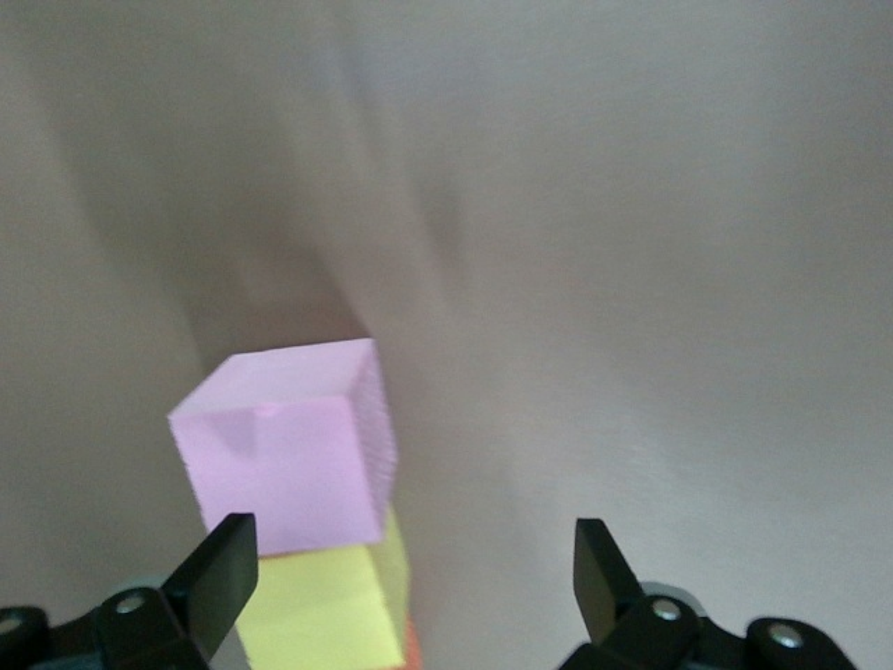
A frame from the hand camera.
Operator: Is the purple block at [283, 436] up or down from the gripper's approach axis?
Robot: up
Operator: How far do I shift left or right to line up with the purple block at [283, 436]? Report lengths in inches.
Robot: 1.8 left
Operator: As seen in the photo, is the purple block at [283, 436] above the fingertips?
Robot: yes
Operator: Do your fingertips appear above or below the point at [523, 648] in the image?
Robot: above
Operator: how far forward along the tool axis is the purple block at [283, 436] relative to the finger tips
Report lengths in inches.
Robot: 0.7
